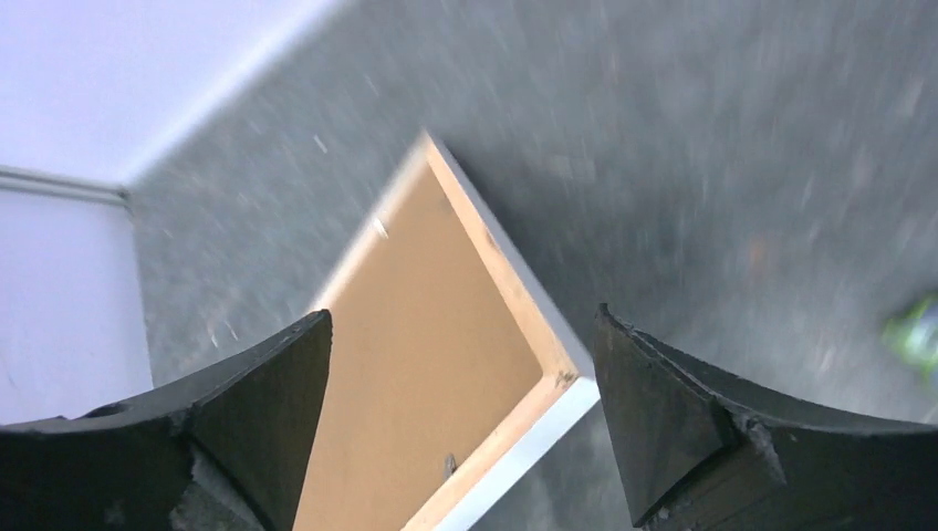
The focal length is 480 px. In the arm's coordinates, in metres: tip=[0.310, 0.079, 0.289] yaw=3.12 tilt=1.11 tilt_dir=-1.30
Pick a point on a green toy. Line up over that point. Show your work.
Green toy: at (909, 334)
Where the gripper would land: (641, 329)
Offset right in the picture ≈ 0.158 m
Offset up in the picture ≈ -0.006 m
Picture right, in the arm's axes = (cos(yaw), sin(yaw)) = (cos(3.12), sin(3.12)) = (-1.000, 0.022)
Picture up, in the arm's axes = (-sin(yaw), cos(yaw)) = (-0.022, -1.000)
Move = offset right × picture right + offset up × picture up = 0.158 × (-1.000, 0.022) + (-0.006) × (-0.022, -1.000) = (-0.158, 0.009) m
New position = tip + move = (0.310, 0.079) + (-0.158, 0.009) = (0.152, 0.088) m
Distance to move = √((-0.158)² + 0.009²) = 0.158 m
Lined up already (within 0.02 m)? 0.158 ≥ 0.02, so no
